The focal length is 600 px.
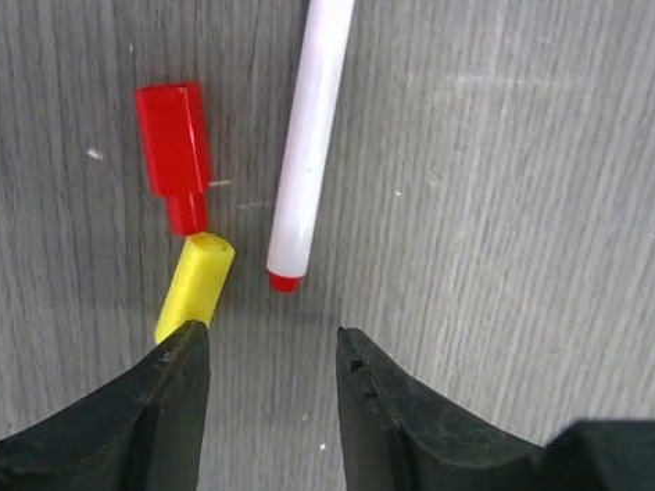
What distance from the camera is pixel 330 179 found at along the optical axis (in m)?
0.14

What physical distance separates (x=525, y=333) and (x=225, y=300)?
0.261 ft

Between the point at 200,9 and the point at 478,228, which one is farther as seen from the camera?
the point at 478,228

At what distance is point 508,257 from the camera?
153 millimetres

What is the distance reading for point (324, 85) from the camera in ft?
0.42

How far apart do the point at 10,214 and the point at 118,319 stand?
0.125 feet

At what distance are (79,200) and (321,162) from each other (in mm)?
60

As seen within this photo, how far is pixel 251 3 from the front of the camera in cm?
12.7

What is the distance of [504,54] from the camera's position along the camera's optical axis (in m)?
0.13

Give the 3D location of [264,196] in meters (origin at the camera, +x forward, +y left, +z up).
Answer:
(0.144, 0.015, 0.012)

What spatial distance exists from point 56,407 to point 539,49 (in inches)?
6.11

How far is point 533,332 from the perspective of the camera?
162mm

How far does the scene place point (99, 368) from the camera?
160 millimetres

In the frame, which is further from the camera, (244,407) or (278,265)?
(244,407)

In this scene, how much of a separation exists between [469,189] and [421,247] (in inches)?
0.72

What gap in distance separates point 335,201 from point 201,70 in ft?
0.14

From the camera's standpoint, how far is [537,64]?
0.445 feet

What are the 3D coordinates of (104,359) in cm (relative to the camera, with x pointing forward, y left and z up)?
(16.0, 6.1, -3.1)

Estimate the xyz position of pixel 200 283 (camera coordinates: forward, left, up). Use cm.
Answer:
(14.2, 3.1, -0.9)

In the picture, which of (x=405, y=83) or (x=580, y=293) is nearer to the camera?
(x=405, y=83)

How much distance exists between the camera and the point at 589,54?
136 millimetres
